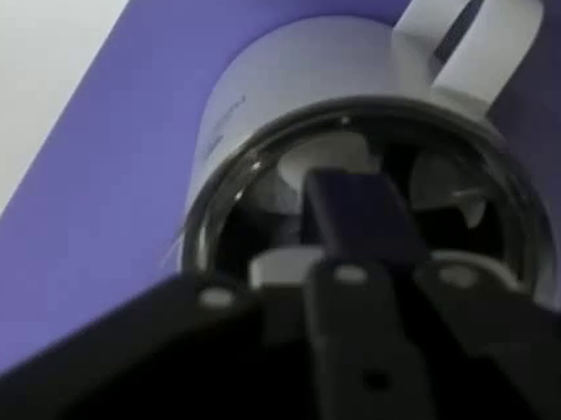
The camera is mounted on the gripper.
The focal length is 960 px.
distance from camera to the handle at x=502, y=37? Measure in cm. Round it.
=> 22 centimetres.
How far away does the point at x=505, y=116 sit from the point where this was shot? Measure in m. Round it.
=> About 0.31 metres.
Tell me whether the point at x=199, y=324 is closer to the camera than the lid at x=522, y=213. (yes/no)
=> yes
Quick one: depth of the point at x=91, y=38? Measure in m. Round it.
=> It's 0.30 metres away.
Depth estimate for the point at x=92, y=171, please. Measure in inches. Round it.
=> Close to 13 inches.
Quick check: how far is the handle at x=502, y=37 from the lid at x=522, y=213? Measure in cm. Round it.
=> Just about 4 centimetres.
